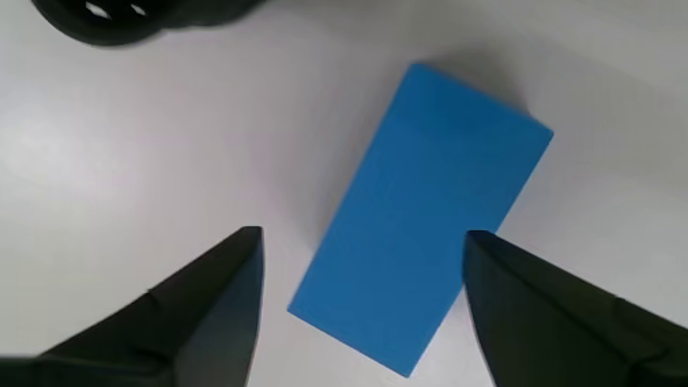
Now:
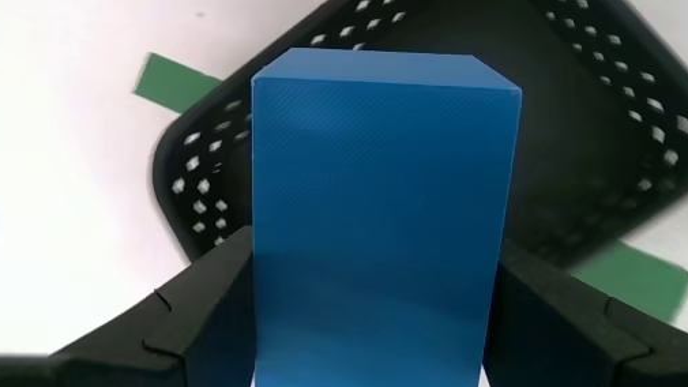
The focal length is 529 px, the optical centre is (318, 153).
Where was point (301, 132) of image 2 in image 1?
moved
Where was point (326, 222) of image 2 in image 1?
moved
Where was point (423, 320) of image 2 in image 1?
moved
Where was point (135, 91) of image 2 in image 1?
out of view
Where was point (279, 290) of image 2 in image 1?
moved
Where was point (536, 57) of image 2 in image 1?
out of view
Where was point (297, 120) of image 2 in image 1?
moved
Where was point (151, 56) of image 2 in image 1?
out of view
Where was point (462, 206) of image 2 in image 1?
moved
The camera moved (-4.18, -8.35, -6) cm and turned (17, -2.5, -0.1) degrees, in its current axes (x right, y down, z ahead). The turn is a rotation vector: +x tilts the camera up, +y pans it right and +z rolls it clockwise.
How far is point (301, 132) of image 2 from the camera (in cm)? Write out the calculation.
In image 1: it moved, so can't triangulate
Estimated depth ≈ 8.0 cm
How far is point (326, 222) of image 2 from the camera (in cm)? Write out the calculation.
In image 1: it moved, so can't triangulate
Estimated depth ≈ 8.3 cm
